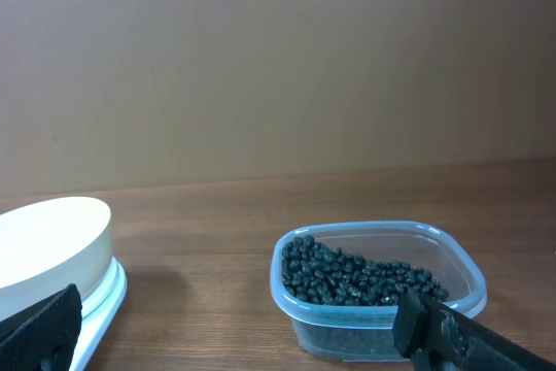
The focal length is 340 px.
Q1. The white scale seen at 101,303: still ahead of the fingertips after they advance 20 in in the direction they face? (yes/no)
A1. No.

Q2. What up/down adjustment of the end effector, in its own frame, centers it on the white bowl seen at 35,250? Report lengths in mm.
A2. down: 167

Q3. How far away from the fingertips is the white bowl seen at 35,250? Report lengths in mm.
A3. 398

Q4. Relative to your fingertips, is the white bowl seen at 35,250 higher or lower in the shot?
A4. Higher.

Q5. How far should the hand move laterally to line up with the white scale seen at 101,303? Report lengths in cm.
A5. left: 14.7

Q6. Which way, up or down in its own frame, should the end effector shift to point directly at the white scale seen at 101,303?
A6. down

